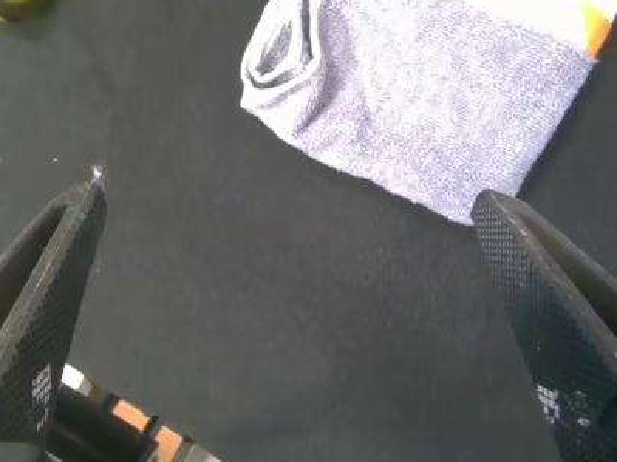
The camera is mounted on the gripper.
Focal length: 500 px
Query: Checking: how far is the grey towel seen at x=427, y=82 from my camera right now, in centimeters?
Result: 26.5 cm.
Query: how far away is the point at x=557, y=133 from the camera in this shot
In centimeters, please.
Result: 30.5 cm.
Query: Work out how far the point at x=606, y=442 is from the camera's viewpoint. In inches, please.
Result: 3.3 in.
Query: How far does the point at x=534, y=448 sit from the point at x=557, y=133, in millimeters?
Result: 201 mm.
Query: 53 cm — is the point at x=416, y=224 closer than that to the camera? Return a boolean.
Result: True
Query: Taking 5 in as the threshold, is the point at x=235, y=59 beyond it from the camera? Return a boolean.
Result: True
